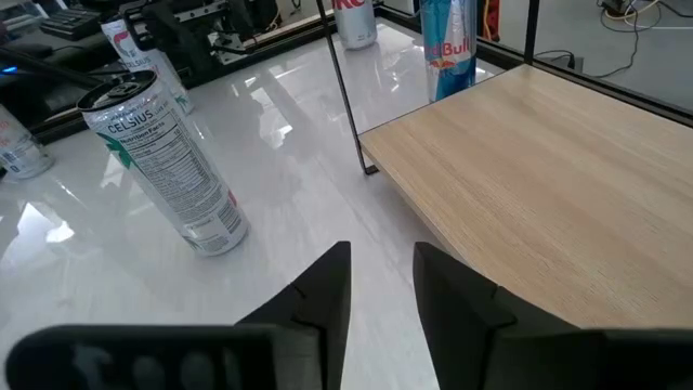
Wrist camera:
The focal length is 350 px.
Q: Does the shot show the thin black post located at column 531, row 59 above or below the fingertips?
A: above
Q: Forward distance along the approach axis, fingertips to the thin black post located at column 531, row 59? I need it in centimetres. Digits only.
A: 29.7
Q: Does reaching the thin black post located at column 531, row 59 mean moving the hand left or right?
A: right
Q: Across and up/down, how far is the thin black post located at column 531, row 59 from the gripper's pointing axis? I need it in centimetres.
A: right by 17.9 and up by 6.2
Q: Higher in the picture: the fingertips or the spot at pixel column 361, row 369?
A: the fingertips
